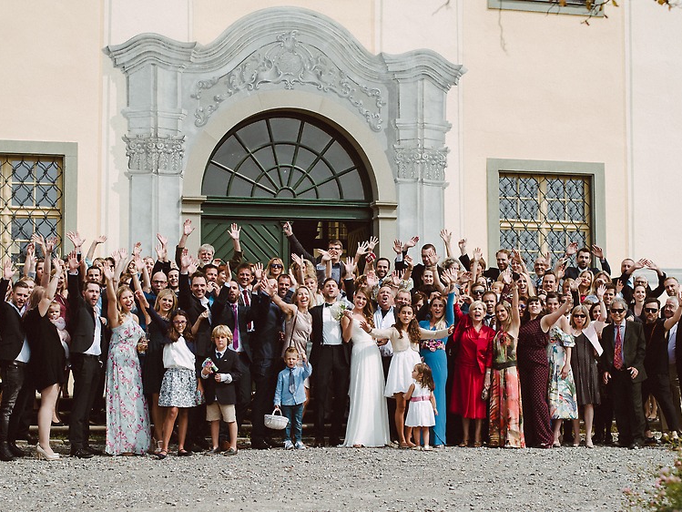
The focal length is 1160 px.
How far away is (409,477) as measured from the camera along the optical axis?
915 cm

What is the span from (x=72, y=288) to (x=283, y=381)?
2.15 m

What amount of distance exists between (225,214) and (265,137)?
1147 mm

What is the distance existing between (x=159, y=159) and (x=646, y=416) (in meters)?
6.54

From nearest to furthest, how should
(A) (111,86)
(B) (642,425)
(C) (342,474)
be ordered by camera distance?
(C) (342,474), (B) (642,425), (A) (111,86)

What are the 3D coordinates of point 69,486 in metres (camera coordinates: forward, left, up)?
(8.67, 2.05, -1.74)

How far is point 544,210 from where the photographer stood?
1586 cm

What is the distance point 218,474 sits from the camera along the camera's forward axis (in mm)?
9197

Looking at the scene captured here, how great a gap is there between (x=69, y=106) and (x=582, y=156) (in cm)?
683

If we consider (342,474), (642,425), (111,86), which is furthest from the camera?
(111,86)

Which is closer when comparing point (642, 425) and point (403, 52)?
point (642, 425)

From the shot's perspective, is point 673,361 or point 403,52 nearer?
point 673,361

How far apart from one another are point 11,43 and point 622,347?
8.11m

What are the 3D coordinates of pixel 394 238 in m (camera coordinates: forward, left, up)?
(15.07, -0.70, 0.23)

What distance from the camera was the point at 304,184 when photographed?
15.2 m

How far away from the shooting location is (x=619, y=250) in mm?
15852

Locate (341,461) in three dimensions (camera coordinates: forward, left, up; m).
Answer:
(9.84, 0.00, -1.75)

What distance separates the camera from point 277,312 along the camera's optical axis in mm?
11282

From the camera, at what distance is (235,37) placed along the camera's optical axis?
14.7 m

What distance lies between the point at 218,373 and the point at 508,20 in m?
7.34

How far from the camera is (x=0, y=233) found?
1418cm

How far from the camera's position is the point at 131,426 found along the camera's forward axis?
10.5 meters

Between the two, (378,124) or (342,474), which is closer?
(342,474)
